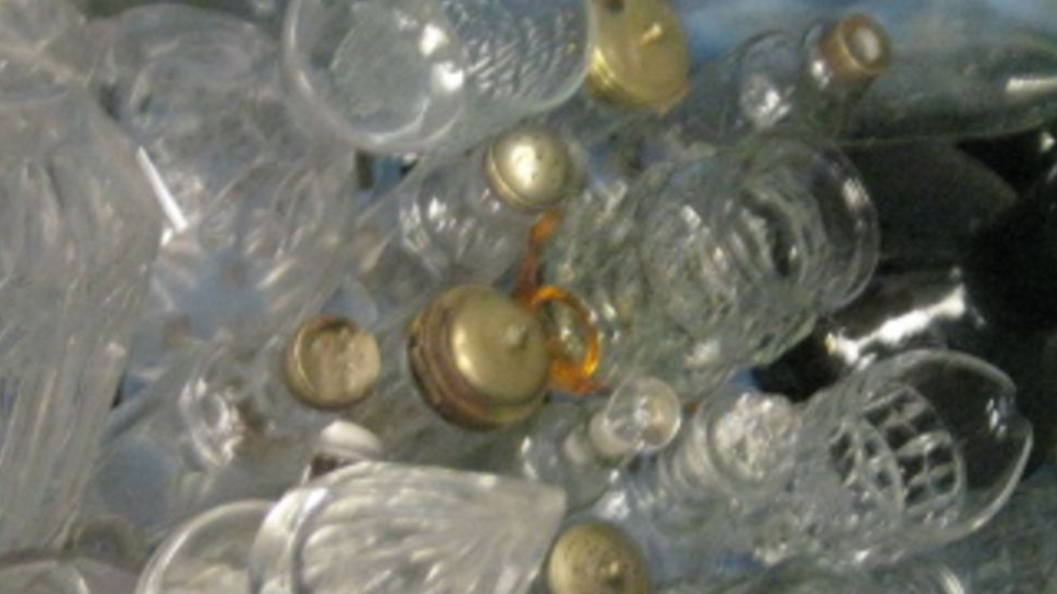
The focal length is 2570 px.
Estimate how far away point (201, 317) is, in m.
0.700
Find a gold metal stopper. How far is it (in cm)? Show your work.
Location: (479, 358)
Opposite edges: (433, 300), (527, 417)
Apparent size = √((527 - 433)² + (417 - 300)²) = 150 px
Actual size ≈ 3.8 cm
Distance = focal length · actual size / apparent size = 2570 · 3.8 / 150 = 65.1 cm
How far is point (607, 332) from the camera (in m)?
0.740
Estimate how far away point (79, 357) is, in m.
0.660
